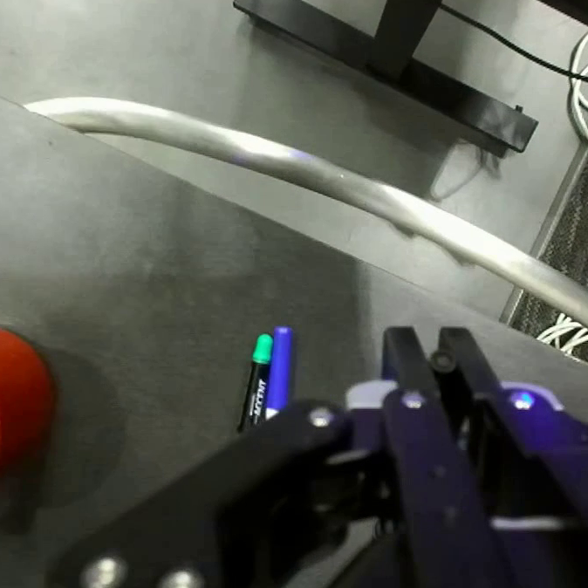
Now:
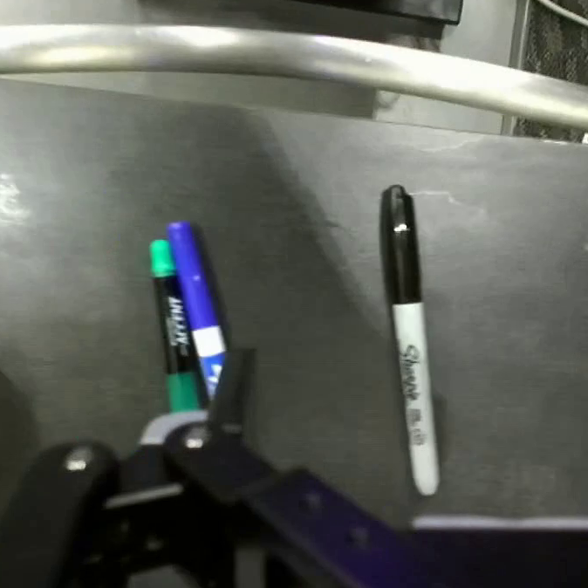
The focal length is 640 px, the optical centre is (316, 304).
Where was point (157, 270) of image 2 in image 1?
[257, 357]
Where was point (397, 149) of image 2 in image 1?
[456, 324]
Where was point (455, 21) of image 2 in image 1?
[520, 149]
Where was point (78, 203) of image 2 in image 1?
[214, 287]
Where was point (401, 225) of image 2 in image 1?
hidden
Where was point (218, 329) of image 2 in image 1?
hidden
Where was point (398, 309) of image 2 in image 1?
hidden
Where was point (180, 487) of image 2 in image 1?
on the gripper
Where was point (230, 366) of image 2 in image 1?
on the gripper
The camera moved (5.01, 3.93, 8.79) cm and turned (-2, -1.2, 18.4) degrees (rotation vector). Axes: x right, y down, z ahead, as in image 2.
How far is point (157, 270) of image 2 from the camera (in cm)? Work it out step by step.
Same point in image 1: (257, 357)
Lens distortion: small
Without the rotation = (257, 357) rotated by (2, 1.2, -18.4) degrees = (287, 349)
Disparity in x = 287 - 157 = 130 px
Pixels from centre = 287 - 316 = -29 px
Depth = (focal length * move right - pixels from centre * move ahead) / disparity = (640 * 5.01 - (-29) * 8.79) / 130 = (3206.4 - (-254.91)) / 130 = 3461.31 / 130 = 26.6 cm
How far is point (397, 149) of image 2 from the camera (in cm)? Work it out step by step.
Same point in image 1: (456, 324)
Lens distortion: small
Without the rotation = (456, 324) rotated by (2, 1.2, -18.4) degrees = (466, 254)
Disparity in y = 254 - 149 = 105 px
Pixels from centre = 254 - 304 = -50 px
Depth = (focal length * move down - pixels from centre * move ahead) / disparity = (640 * 3.93 - (-50) * 8.79) / 105 = (2515.2 - (-439.5)) / 105 = 2954.7 / 105 = 28.1 cm
